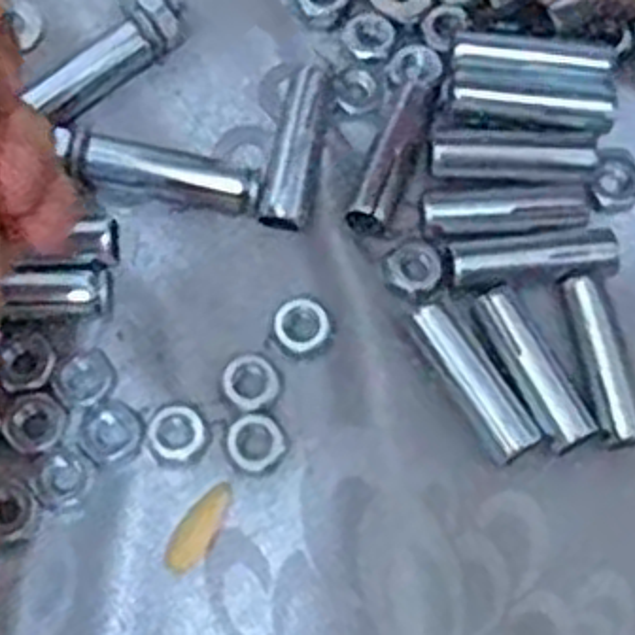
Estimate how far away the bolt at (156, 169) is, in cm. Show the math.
Edges: (56, 151), (256, 193)
True size ≈ 4.8 cm
Size in pixels = √((256 - 56)² + (193 - 151)²) = 204 px
Focal length ≈ 1190 px
Distance from the camera = focal length · true size / size in pixels = 1190 · 4.8 / 204 = 28.0 cm
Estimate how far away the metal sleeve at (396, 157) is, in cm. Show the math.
Edges: (425, 79), (358, 233)
True size ≈ 4.0 cm
Size in pixels = √((425 - 358)² + (233 - 79)²) = 168 px
Distance from the camera = focal length · true size / size in pixels = 1190 · 4.0 / 168 = 28.3 cm
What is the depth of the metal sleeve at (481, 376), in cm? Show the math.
Edges: (425, 304), (521, 453)
True size ≈ 4.0 cm
Size in pixels = √((521 - 425)² + (453 - 304)²) = 177 px
Distance from the camera = focal length · true size / size in pixels = 1190 · 4.0 / 177 = 26.9 cm
